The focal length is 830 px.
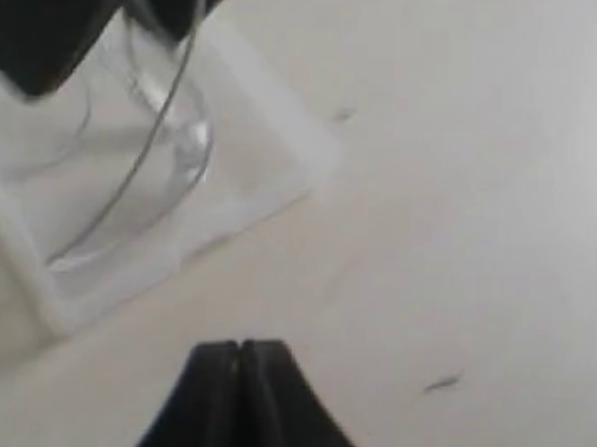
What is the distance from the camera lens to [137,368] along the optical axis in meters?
0.260

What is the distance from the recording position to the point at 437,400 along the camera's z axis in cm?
27.4

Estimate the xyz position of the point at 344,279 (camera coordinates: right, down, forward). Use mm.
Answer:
(16, 19, 289)

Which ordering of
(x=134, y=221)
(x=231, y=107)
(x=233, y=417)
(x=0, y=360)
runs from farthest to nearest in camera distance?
(x=231, y=107)
(x=134, y=221)
(x=0, y=360)
(x=233, y=417)

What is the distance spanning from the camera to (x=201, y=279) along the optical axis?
0.916 ft

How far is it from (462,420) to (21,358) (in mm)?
140

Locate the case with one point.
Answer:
(267, 176)

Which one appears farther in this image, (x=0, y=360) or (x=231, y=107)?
(x=231, y=107)

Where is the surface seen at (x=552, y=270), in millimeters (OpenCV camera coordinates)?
(89, 16, 306)

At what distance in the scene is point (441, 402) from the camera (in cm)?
27.4

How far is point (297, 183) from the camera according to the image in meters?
0.305

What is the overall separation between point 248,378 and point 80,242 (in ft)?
0.613

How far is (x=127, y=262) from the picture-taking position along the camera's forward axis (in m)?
0.276

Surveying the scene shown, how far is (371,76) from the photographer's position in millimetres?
336

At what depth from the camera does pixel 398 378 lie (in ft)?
0.902

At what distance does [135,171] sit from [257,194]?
0.146 ft

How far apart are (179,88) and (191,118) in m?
0.015
